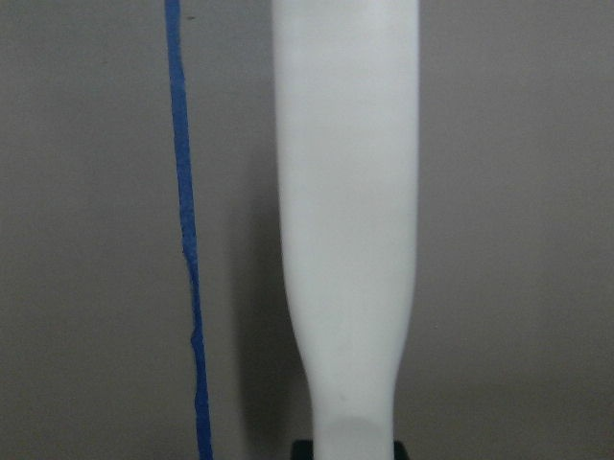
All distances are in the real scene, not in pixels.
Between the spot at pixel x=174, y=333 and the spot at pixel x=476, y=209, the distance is 241 mm.
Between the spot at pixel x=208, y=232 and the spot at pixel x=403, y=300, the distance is 213 mm.
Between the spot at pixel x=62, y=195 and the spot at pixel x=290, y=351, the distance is 192 mm.
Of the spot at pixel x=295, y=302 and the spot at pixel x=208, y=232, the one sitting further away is the spot at pixel x=208, y=232.
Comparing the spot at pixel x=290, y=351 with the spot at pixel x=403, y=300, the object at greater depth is the spot at pixel x=290, y=351.
